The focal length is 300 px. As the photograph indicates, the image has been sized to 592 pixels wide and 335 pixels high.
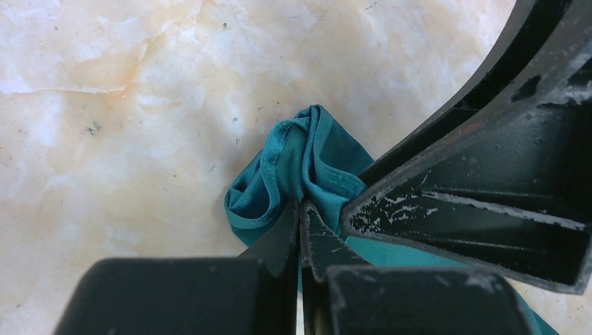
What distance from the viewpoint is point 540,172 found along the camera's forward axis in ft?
0.316

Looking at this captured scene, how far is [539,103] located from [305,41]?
13.7 cm

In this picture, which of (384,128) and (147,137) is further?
(384,128)

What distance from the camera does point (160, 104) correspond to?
0.153 metres

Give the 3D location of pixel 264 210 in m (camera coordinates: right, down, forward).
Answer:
(-0.018, 0.021, 0.146)

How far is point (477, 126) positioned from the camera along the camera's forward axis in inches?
3.71

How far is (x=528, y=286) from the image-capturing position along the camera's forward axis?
22.8 centimetres

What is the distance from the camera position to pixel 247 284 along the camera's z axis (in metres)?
0.032

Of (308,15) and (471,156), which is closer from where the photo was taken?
(471,156)

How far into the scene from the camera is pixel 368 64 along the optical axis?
0.662ft

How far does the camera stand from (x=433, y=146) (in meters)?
0.109

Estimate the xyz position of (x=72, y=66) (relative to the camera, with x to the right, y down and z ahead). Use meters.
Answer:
(-0.108, -0.048, 0.141)

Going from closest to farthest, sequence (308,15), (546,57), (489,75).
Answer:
(546,57), (489,75), (308,15)

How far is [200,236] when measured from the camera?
15.1 centimetres

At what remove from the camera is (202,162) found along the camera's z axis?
15.6 cm

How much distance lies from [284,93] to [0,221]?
0.143 m

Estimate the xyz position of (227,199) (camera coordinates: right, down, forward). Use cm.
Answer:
(-3.7, 1.7, 15.4)

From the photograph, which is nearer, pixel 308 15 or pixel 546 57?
pixel 546 57

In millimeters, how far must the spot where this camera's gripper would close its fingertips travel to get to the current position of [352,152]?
46

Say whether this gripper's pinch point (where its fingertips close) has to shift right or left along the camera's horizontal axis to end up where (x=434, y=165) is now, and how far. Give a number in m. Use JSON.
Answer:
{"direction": "right", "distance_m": 0.046}

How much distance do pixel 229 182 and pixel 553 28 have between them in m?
0.151

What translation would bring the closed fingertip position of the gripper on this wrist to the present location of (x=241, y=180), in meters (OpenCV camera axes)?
(-0.031, -0.013, 0.007)

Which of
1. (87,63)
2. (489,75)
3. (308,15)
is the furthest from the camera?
(308,15)

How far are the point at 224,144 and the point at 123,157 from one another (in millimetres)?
48

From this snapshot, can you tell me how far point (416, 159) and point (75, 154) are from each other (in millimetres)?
148

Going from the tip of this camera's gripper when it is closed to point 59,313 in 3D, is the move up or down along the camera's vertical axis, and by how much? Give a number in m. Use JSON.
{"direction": "down", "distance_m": 0.043}

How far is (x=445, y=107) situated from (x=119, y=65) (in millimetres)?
156
